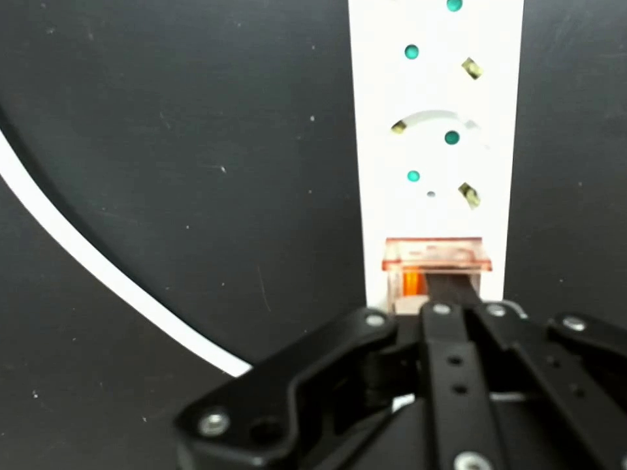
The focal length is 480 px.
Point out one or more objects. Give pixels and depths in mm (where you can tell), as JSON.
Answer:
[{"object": "switch", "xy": [413, 282], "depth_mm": 163}, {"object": "smooth white cord", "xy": [53, 215]}]

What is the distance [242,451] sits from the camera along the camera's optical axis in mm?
86

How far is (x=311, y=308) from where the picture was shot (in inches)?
8.97

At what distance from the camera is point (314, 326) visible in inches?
9.12

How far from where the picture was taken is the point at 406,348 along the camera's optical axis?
0.393 feet

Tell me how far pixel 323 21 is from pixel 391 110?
0.152 feet

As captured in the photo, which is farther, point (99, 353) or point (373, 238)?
point (99, 353)

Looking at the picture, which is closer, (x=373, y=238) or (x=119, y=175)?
(x=373, y=238)

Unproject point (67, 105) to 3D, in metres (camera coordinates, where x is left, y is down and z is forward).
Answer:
(0.103, -0.055, 0.213)

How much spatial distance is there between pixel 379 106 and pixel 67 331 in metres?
0.206

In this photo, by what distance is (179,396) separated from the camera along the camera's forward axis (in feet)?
0.879

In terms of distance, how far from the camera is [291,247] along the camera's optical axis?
21.8 centimetres

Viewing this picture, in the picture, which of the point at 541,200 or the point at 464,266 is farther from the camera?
the point at 541,200

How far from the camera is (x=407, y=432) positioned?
0.279ft

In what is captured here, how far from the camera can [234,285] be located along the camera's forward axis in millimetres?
232

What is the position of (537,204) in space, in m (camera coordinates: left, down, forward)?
(-0.091, -0.012, 0.188)

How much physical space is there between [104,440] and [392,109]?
0.258 metres

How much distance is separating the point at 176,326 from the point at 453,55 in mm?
178
